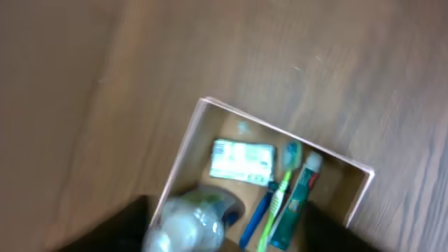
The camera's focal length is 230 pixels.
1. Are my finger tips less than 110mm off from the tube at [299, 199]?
no
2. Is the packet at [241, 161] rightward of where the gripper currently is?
yes
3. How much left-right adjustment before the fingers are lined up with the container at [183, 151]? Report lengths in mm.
Just about 48mm to the left.
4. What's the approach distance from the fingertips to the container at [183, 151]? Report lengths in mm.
157mm or so.
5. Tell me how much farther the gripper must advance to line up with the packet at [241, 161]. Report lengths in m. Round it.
The packet at [241, 161]: 0.19m.
